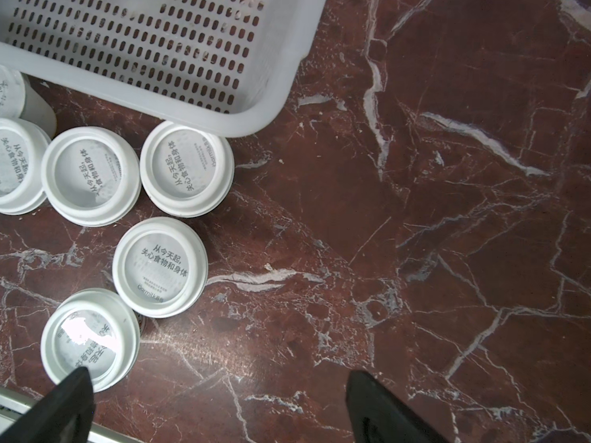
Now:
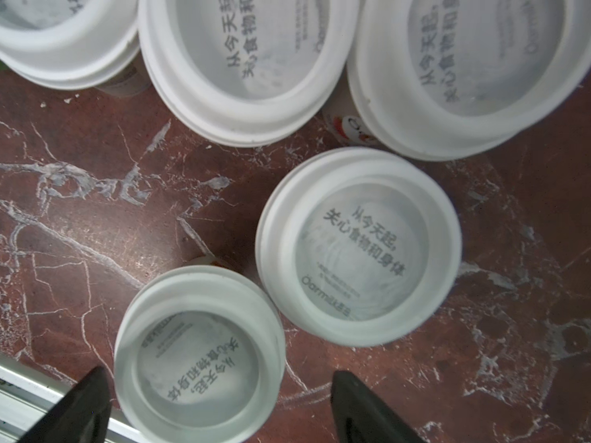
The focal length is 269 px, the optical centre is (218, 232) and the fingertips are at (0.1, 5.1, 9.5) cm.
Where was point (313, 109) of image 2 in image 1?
[128, 202]
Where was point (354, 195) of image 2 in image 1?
[151, 239]
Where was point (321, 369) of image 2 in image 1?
[210, 361]
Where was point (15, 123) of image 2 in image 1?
[5, 231]
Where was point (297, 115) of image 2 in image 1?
[117, 207]
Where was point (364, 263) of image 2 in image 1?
[165, 272]
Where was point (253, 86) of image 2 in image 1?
[98, 199]
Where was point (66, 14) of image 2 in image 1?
[17, 185]
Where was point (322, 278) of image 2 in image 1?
[146, 284]
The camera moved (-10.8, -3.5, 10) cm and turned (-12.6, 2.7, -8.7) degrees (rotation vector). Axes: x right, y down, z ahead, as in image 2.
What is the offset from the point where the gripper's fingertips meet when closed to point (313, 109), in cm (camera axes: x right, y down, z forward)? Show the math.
Match in image 1: (128, 202)
Lens distortion: small
With the camera's turn undone = (128, 202) rotated by (12.6, -2.7, 8.7) degrees = (119, 123)
Parallax in x = 119 - 313 = -194 px
Pixels from centre = 119 - 218 = -99 px
Depth = (focal length * move right - pixels from centre * move ahead) / parallax = (269 * (-10.8) - (-99) * 10) / (-194) = (-2905.2 - (-990)) / (-194) = -1915.2 / (-194) = 9.9 cm
Right of the camera ~ 3.5 cm
Down from the camera ~ -4.2 cm
Offset = (right, down, depth) - fingertips = (3.5, -4.2, 9.9) - (0.1, 5.1, 9.5) = (3.4, -9.3, 0.4) cm
Between the fingers? no
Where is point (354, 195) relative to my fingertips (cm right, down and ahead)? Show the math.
Match in image 1: (151, 239)
Lens distortion: small
With the camera's turn undone = (151, 239) rotated by (12.6, -2.7, 8.7) degrees = (140, 167)
Parallax in x = 140 - 354 = -214 px
Pixels from centre = 140 - 218 = -78 px
Depth = (focal length * move right - pixels from centre * move ahead) / parallax = (269 * (-10.8) - (-78) * 10) / (-214) = (-2905.2 - (-780)) / (-214) = -2125.2 / (-214) = 9.9 cm
Right of the camera = (x - centre x) * depth / focal length = (354 - 218) * 9.9 / 269 = 5.0 cm
Down from the camera = (y - centre y) * depth / focal length = (195 - 232) * 9.9 / 269 = -1.4 cm
Offset = (right, down, depth) - fingertips = (5.0, -1.4, 9.9) - (0.1, 5.1, 9.5) = (4.9, -6.5, 0.4) cm
Between the fingers? no
